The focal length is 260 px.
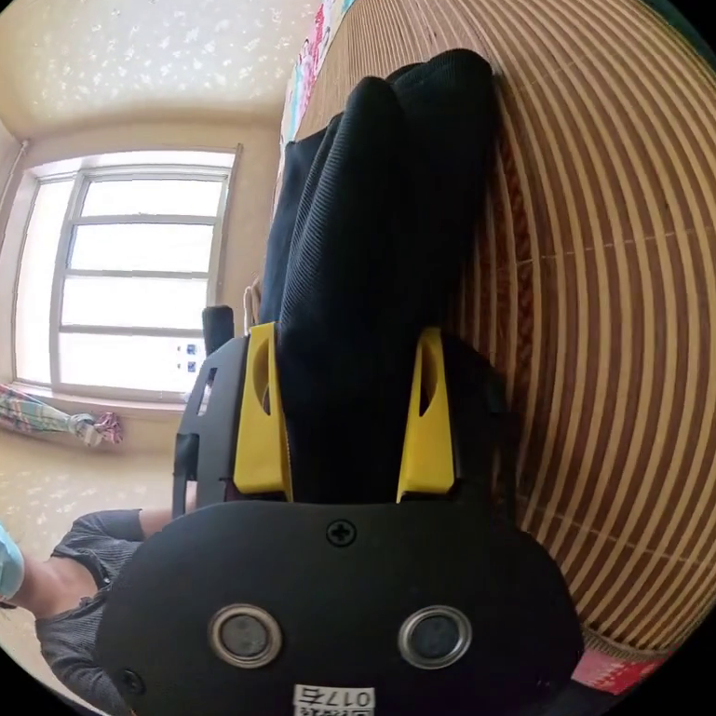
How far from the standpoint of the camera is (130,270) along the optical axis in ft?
5.165

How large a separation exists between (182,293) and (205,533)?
2290 millimetres

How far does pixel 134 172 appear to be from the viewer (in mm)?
1400

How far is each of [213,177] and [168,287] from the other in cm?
107.0

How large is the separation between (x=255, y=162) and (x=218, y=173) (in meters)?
0.418

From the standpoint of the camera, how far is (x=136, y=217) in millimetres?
1520

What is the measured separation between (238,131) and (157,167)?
812 mm

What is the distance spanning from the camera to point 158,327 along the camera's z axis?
171.7 centimetres

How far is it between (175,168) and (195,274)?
103.5cm

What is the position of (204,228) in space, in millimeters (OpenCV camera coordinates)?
(-1310, -1082, 1799)

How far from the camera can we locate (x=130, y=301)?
159.9 cm

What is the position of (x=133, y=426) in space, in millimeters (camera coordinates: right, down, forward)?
(-1777, 603, 1581)

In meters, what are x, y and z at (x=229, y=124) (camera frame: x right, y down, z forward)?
(-1.081, -1.966, 1.470)

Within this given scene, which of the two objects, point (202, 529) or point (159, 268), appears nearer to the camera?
point (202, 529)

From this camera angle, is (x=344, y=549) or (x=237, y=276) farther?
(x=237, y=276)

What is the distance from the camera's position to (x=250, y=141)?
61.56 inches

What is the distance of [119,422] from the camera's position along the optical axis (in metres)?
1.524

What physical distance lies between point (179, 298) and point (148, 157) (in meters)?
1.343

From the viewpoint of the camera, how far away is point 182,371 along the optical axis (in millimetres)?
1785

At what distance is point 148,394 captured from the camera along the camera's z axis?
1705 mm
